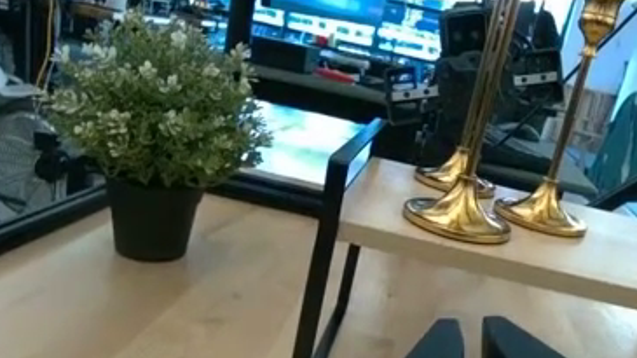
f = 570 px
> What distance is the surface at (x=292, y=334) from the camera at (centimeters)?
46.4
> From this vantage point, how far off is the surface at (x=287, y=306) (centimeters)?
51.0
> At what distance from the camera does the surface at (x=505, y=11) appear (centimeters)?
33.4
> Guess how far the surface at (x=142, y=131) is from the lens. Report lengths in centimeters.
49.2
